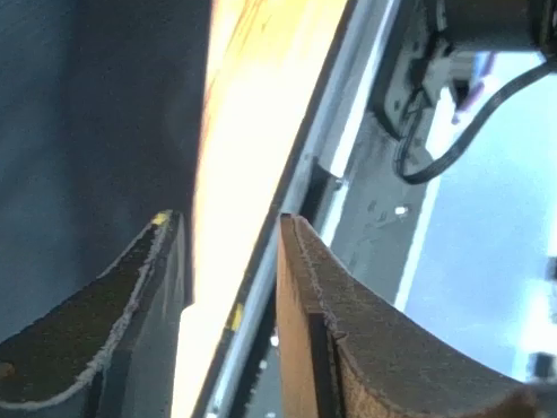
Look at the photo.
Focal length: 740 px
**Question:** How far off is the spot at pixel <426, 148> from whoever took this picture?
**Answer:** 45.6 cm

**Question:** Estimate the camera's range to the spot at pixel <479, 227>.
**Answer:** 58.4 cm

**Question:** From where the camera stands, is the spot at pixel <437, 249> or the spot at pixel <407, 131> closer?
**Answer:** the spot at pixel <407, 131>

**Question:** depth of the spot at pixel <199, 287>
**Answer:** 29.4 cm

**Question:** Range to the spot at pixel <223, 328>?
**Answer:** 31.3 cm

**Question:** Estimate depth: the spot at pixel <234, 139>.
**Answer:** 30.0 cm

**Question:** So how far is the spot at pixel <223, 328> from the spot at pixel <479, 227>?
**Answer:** 32.7 cm

